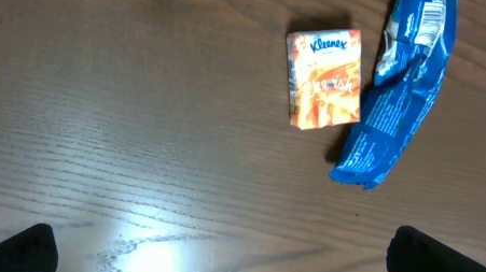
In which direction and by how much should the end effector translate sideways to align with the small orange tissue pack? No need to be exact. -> right: 8 centimetres
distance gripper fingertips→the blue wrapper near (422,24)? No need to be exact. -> around 26 centimetres
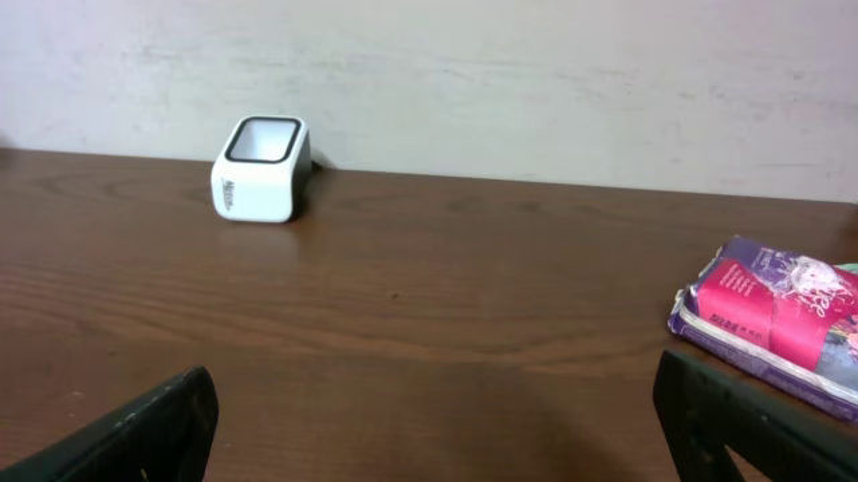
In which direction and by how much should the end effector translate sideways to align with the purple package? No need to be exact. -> right: 24 centimetres
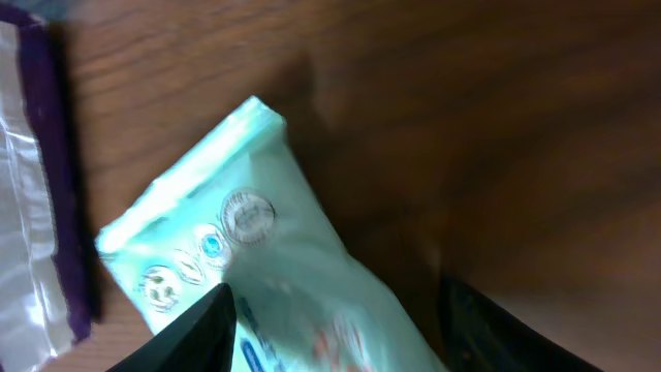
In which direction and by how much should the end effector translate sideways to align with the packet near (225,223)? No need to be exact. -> left: 3 centimetres
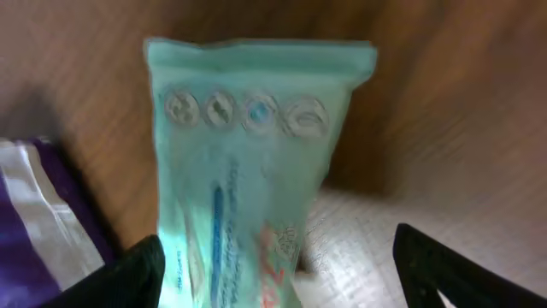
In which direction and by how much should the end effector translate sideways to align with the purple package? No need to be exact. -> left: 10 centimetres
